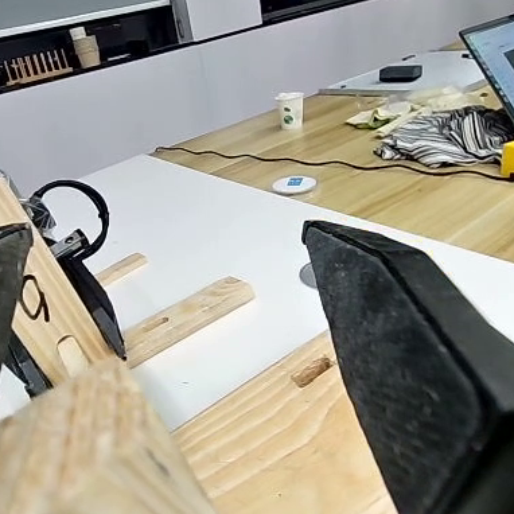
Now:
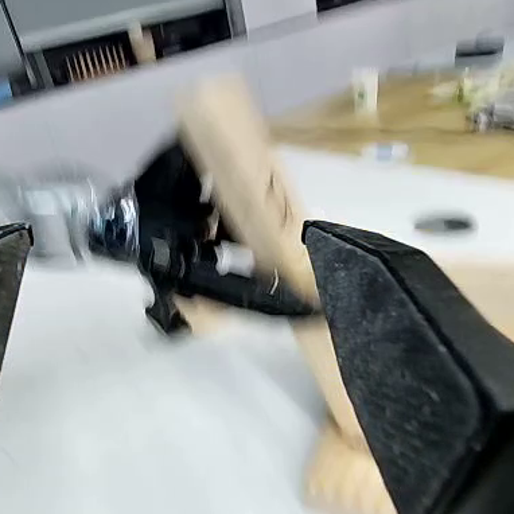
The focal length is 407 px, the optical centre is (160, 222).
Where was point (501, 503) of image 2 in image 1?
on the gripper
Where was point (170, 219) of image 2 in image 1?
out of view
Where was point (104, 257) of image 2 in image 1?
out of view
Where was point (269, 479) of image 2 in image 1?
out of view
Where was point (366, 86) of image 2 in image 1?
[292, 111]
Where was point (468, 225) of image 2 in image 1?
hidden
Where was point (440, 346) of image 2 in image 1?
on the gripper
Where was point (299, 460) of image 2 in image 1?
out of view
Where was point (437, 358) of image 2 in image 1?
on the gripper
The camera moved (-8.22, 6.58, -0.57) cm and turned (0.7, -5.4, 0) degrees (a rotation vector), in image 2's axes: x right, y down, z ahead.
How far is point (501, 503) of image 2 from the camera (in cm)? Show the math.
Match in image 1: it moves with the camera, so can't triangulate
Depth by eye ≈ 4.9 cm
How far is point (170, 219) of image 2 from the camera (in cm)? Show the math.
Match in image 1: out of view, so can't triangulate
Depth by eye ≈ 21.9 cm
